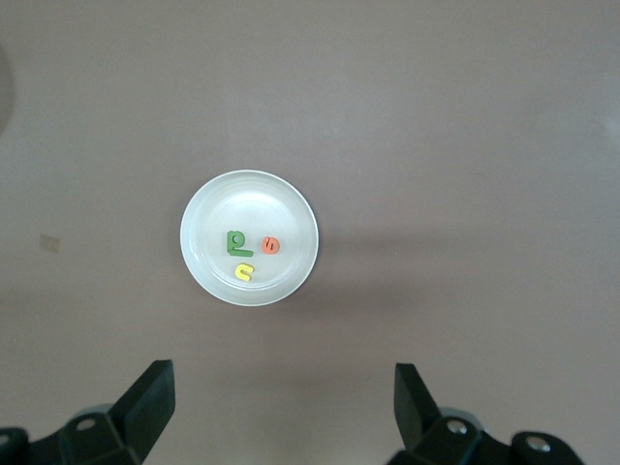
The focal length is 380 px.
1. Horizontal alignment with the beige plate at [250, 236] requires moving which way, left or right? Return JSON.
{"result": "left"}
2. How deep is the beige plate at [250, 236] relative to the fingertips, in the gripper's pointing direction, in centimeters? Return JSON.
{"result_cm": 39.9}
